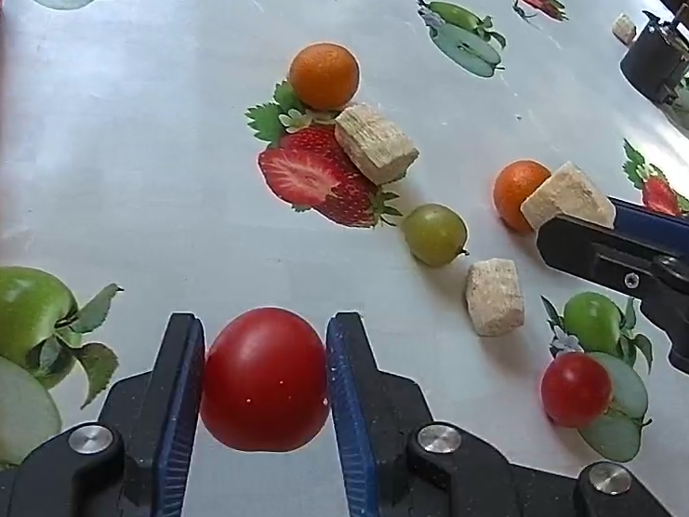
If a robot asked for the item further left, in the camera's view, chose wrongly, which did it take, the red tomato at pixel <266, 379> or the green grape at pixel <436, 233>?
the green grape
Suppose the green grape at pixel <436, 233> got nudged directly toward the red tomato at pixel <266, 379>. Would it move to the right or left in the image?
left
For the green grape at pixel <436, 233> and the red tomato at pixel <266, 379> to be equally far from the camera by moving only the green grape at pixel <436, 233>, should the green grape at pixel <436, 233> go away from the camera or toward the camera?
toward the camera
